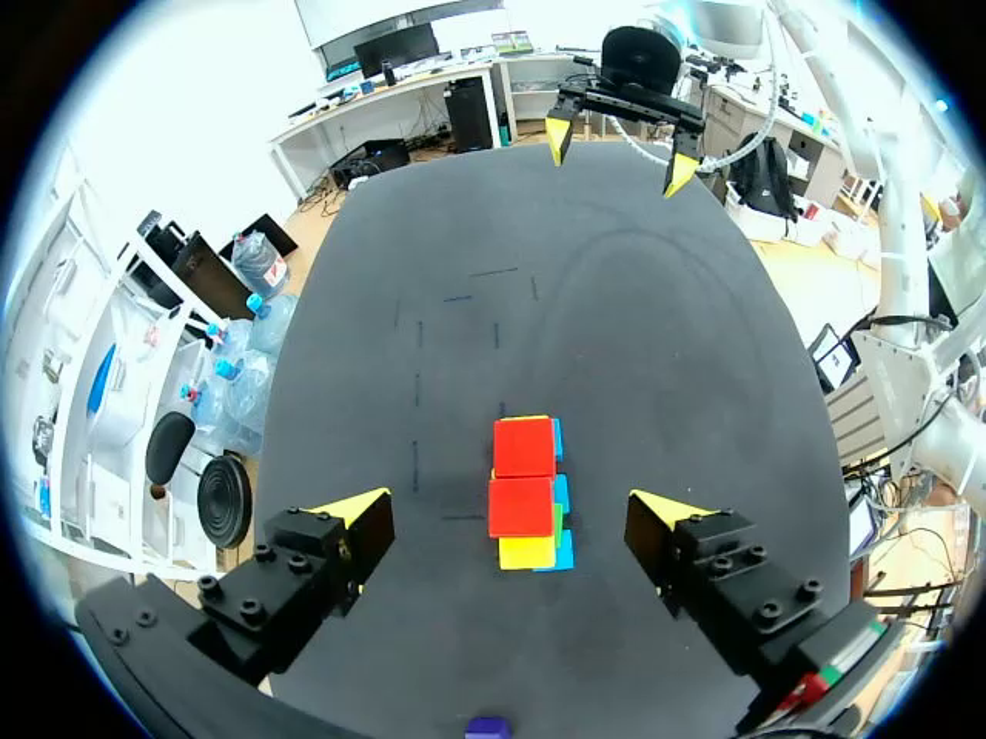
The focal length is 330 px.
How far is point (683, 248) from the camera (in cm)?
36.2
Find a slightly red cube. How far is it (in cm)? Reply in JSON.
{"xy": [521, 501], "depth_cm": 15.1}
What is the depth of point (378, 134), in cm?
222.7
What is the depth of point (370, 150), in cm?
205.2
